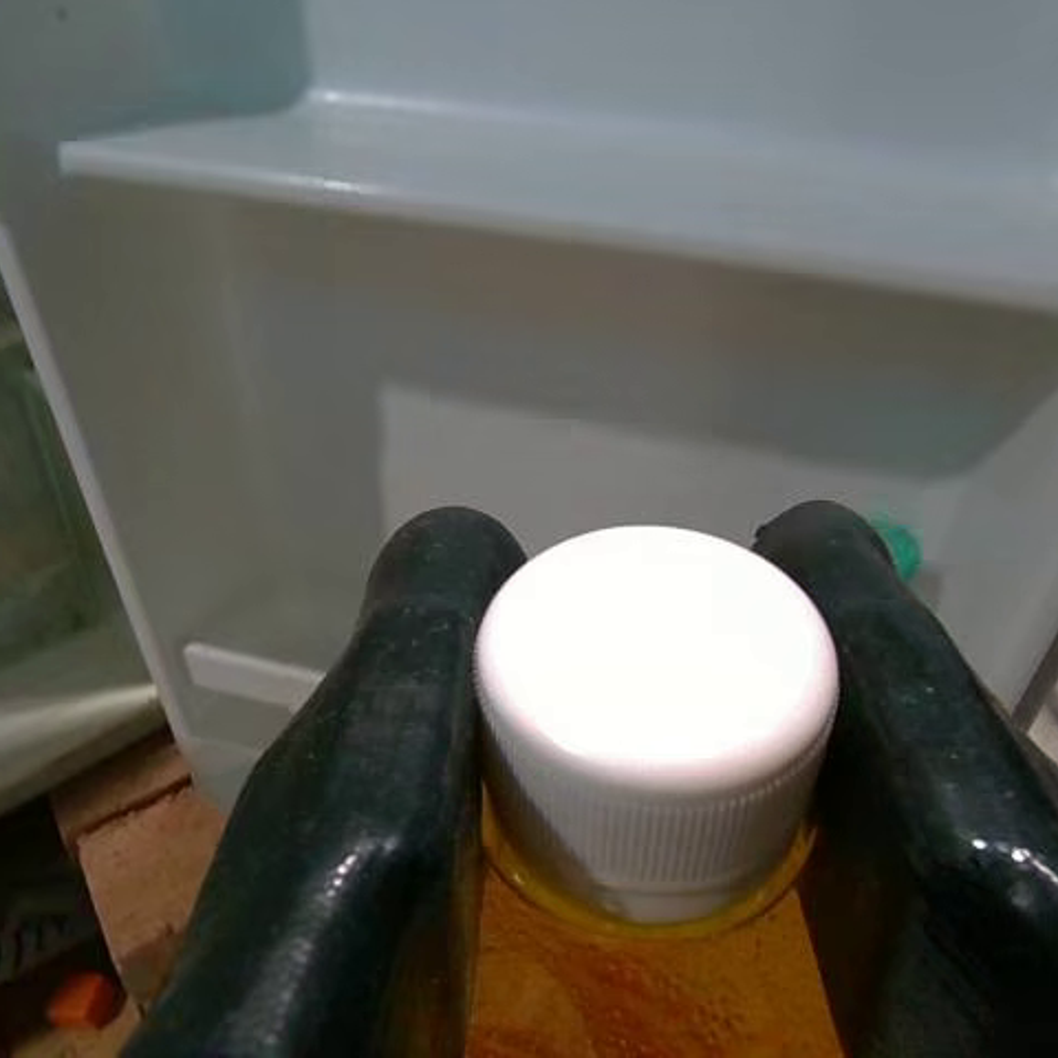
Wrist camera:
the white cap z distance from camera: 7 cm
